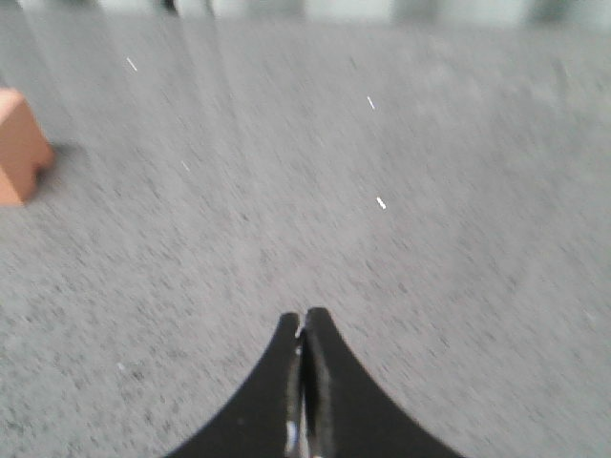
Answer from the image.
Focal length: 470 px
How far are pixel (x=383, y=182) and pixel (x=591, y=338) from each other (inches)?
My estimate is 7.0 inches.

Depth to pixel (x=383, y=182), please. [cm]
That's 38.3 centimetres.

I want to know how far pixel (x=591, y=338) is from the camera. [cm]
It's roughly 27.9 centimetres from the lens.

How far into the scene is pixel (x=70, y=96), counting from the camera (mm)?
Looks like 475 millimetres.

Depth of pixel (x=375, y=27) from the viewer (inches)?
Roughly 23.8 inches from the viewpoint.

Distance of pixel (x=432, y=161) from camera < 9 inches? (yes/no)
No

